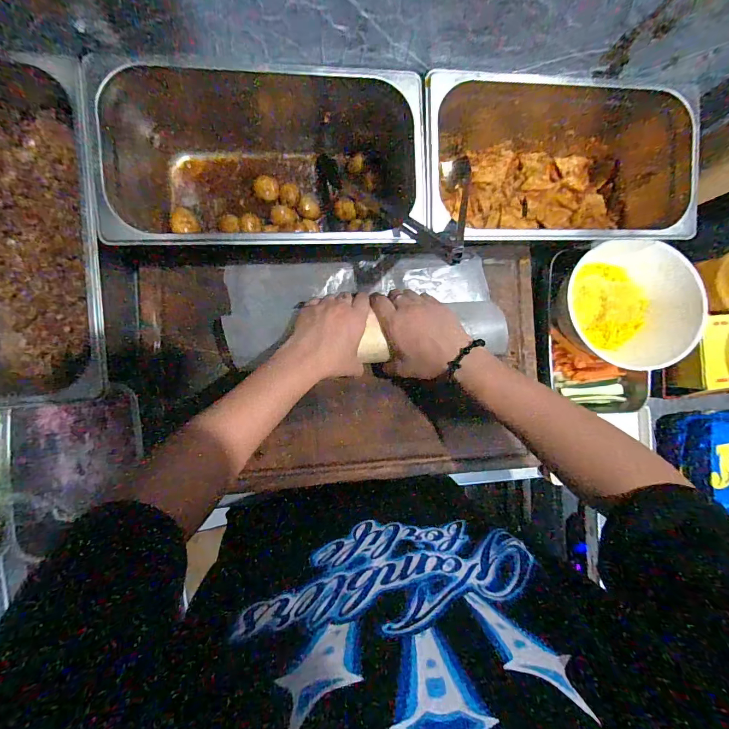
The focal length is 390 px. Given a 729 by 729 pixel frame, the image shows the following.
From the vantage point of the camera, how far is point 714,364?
496 mm

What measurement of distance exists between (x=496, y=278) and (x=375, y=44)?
0.30 metres

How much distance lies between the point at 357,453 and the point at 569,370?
12.98 inches

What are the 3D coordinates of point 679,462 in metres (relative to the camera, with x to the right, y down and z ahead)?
(0.464, 0.144, 0.573)

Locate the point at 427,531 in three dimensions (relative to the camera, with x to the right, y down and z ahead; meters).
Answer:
(0.056, 0.149, 0.346)

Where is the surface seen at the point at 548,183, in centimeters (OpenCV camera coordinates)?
(24.9, -24.4, 52.4)

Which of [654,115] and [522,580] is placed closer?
[522,580]

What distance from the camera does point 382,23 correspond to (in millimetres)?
347

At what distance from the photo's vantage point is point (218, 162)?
0.51 m

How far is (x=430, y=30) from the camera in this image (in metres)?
0.36

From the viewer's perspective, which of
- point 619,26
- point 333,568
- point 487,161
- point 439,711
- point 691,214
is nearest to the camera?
point 439,711

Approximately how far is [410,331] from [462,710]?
311mm

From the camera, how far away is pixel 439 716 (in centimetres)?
18.8

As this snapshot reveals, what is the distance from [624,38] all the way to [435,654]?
0.54 meters

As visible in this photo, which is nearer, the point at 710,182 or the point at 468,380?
the point at 468,380

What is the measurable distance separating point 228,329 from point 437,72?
0.36 m

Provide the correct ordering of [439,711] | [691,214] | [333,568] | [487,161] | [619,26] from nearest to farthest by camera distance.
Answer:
[439,711] → [333,568] → [619,26] → [691,214] → [487,161]

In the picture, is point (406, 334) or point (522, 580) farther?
point (406, 334)

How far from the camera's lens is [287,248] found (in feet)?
1.63

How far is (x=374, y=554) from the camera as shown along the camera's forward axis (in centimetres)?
30.9

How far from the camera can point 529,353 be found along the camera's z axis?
0.53 meters

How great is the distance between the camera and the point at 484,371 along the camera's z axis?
1.297ft

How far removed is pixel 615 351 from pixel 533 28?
40.2cm
